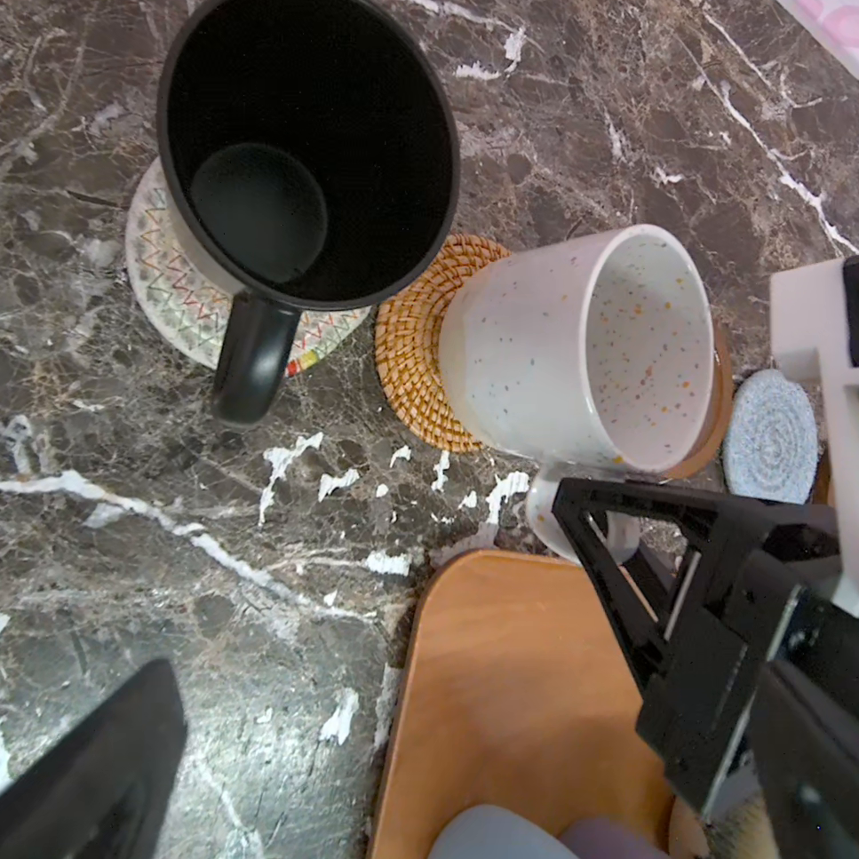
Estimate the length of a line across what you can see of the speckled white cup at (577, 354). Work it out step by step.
True size ≈ 8.5 cm
Edge pixels: (554, 245), (602, 471)
Size in the image = √((602 − 554)² + (471 − 245)²) = 231 px
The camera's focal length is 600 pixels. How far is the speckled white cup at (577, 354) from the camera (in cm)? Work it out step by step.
Depth = focal length × true size ÷ size in the image = 600 × 8.5 ÷ 231 = 22.1 cm
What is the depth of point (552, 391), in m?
0.22
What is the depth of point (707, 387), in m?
0.25
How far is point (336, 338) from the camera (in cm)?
27.5
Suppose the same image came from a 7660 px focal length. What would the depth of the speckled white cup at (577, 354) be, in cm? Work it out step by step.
Depth = focal length × true size ÷ size in the image = 7660 × 8.5 ÷ 231 = 281.9 cm
